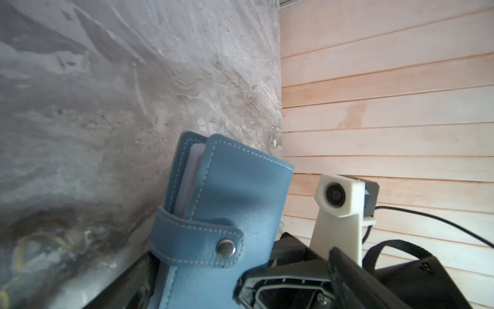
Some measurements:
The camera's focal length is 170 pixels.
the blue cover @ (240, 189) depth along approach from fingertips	17 millimetres.
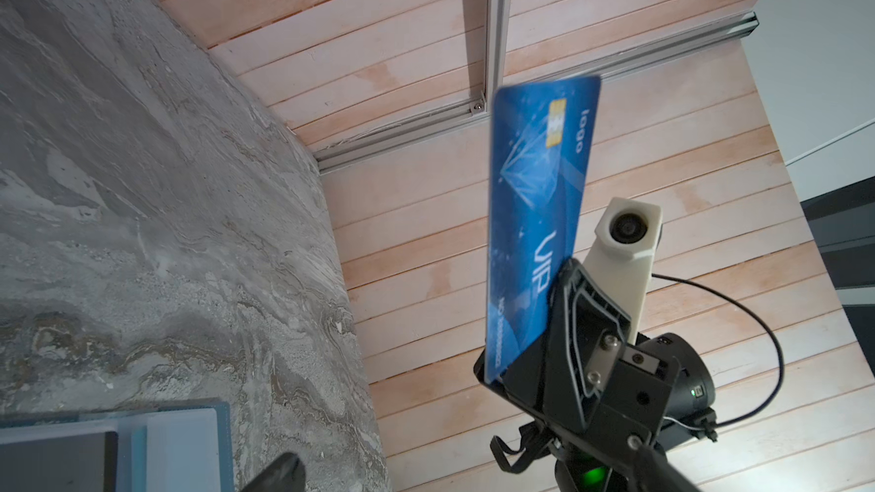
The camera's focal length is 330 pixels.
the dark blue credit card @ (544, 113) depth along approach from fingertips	33 millimetres.
